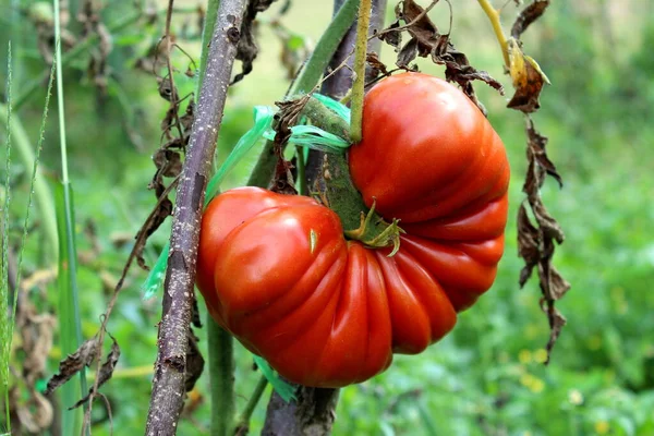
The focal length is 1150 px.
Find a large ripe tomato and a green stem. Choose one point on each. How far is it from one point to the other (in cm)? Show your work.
Large ripe tomato: pixel (350, 280), depth ≈ 39.7 cm
Green stem: pixel (347, 190), depth ≈ 41.6 cm
Difference in the image plane ≈ 3.2 cm
Depth difference = 41.6 - 39.7 = 1.9 cm
Total distance = √(difference in the image plane² + depth difference²) = √(3.2² + 1.9²) = 3.7 cm
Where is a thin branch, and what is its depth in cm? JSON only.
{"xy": [113, 300], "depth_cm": 40.8}
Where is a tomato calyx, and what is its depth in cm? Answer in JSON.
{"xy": [377, 231], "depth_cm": 41.1}
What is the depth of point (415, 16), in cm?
42.4
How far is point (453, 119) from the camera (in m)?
0.385
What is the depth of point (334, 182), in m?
0.417
